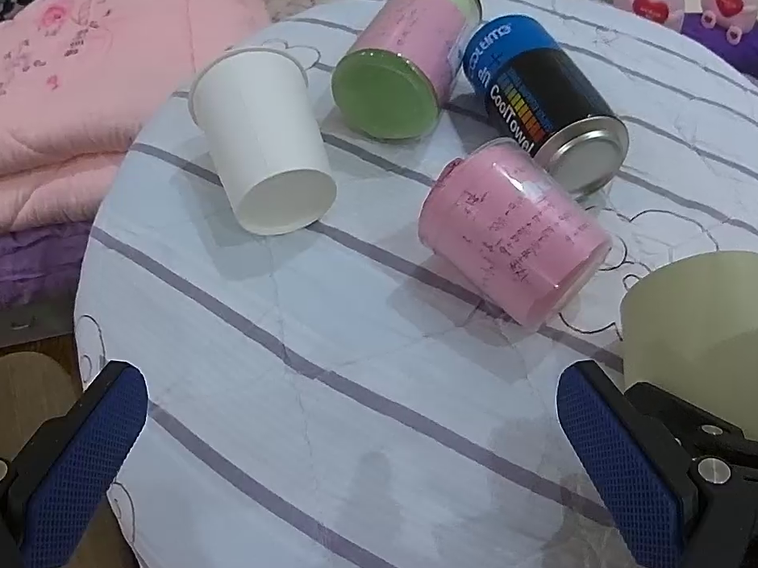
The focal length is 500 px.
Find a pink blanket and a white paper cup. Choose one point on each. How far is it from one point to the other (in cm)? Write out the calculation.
Pink blanket: pixel (17, 126), depth ≈ 64.5 cm
White paper cup: pixel (249, 101), depth ≈ 24.6 cm
Gap across the image ≈ 47.7 cm
Depth gap = 64.5 − 24.6 = 39.9 cm
Distance = √(gap across the image² + depth gap²) = √(47.7² + 39.9²) = 62.2 cm
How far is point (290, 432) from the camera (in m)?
0.192
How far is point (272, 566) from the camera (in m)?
0.154
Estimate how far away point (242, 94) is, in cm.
24.8
